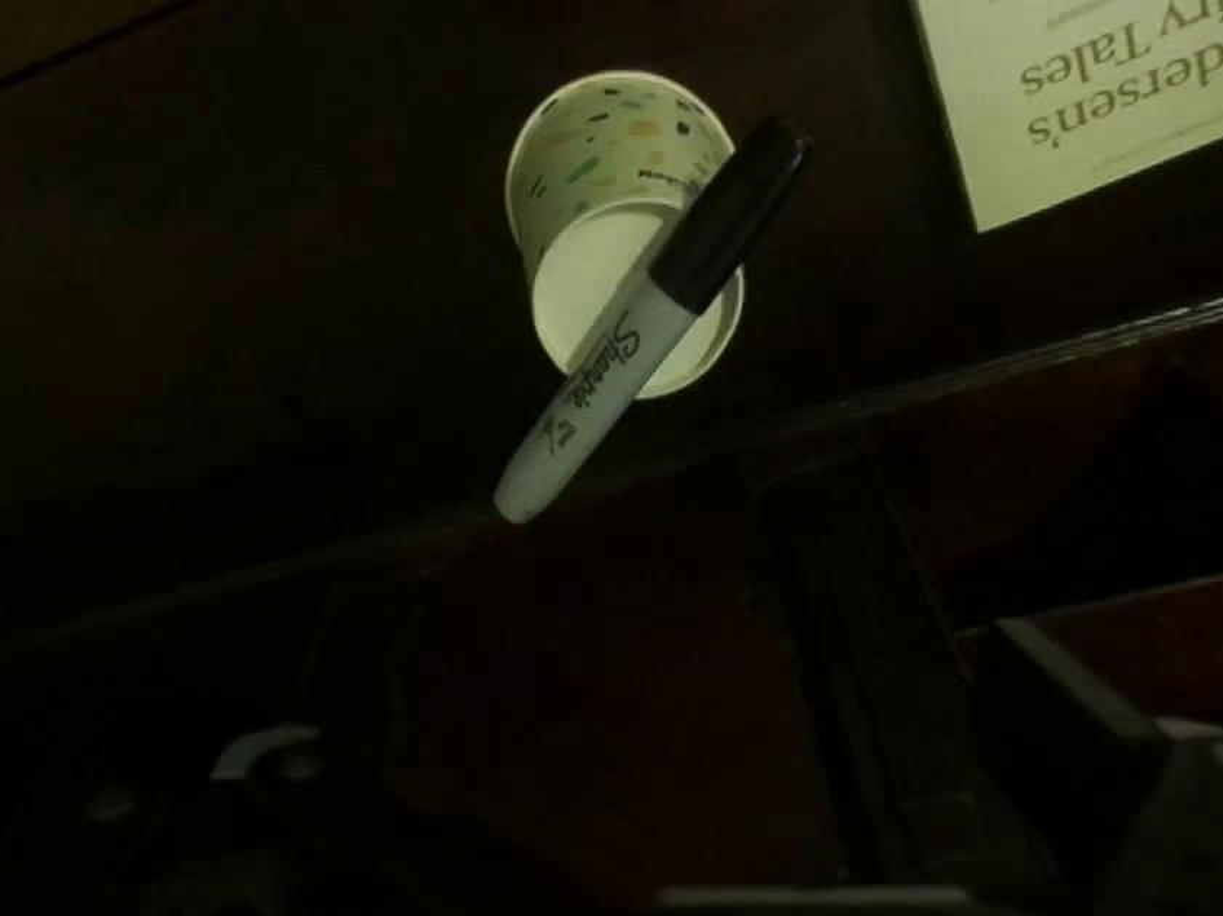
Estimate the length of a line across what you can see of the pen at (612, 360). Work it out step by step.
Actual size ≈ 13.3 cm
Opposite edges: (497, 505), (794, 134)
Size in the image = √((794 − 497)² + (505 − 134)²) = 475 px
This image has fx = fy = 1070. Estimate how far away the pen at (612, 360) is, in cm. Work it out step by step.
Distance = focal length × actual size / size in the image = 1070 × 13.3 / 475 = 30.0 cm
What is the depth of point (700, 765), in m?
0.309
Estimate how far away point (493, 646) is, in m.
0.407
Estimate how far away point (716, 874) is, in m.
0.276
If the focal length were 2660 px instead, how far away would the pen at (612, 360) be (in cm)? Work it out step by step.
Distance = focal length × actual size / size in the image = 2660 × 13.3 / 475 = 74.5 cm
